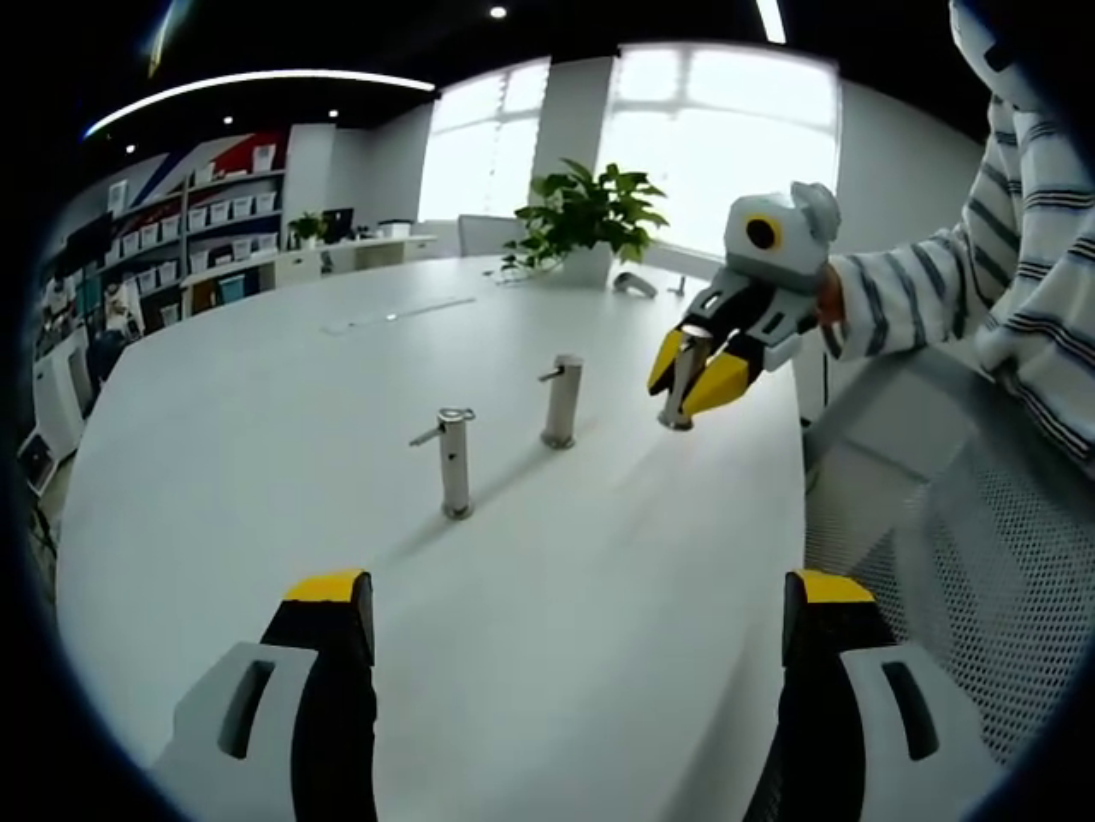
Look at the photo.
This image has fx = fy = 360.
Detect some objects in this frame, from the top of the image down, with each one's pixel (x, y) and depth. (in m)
1. green potted plant: [582, 221]; 0.859 m
2. black computer monitor: [337, 225]; 2.639 m
3. green potted plant: [310, 226]; 2.162 m

